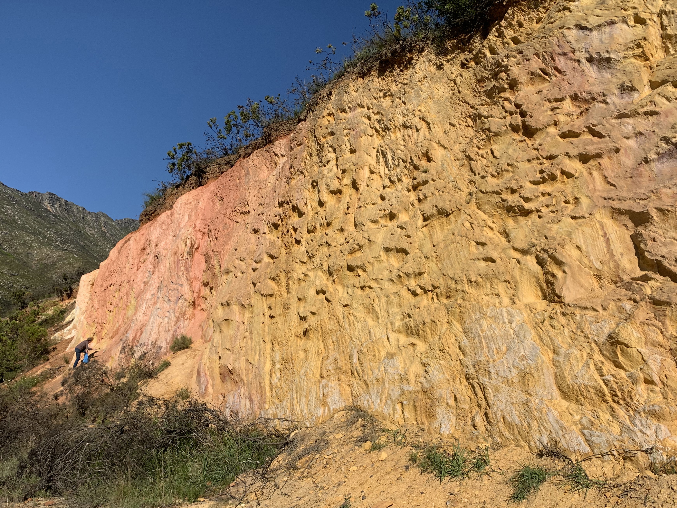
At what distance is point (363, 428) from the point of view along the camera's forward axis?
6665 millimetres

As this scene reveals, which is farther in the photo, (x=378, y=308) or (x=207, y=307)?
(x=207, y=307)

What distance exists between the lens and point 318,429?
23.6ft

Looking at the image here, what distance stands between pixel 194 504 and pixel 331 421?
2.12 metres

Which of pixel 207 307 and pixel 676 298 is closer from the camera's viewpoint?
pixel 676 298

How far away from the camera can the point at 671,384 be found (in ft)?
14.7

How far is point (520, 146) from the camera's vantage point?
22.6 ft

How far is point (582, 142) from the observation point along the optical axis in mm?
6224

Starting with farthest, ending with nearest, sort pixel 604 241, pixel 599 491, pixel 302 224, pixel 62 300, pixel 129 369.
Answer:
1. pixel 62 300
2. pixel 129 369
3. pixel 302 224
4. pixel 604 241
5. pixel 599 491

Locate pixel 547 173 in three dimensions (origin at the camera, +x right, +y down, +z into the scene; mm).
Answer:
(2696, -1038, 6369)

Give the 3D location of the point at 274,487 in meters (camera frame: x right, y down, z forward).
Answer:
(-0.84, 3.06, 6.46)

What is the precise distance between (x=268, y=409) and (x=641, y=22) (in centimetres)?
786

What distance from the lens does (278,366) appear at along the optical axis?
8375mm

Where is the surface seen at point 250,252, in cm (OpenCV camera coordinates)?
(-189, -3, 1057)

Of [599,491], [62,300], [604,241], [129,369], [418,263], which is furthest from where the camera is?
[62,300]

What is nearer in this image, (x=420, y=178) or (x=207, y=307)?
(x=420, y=178)

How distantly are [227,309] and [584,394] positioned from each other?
682 centimetres

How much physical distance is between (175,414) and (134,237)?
38.5ft

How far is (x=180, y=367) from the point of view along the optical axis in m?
11.3

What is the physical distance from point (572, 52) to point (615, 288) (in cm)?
358

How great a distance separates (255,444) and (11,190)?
76.0 metres

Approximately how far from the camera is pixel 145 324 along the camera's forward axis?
14.3m

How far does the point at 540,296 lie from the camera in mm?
5833
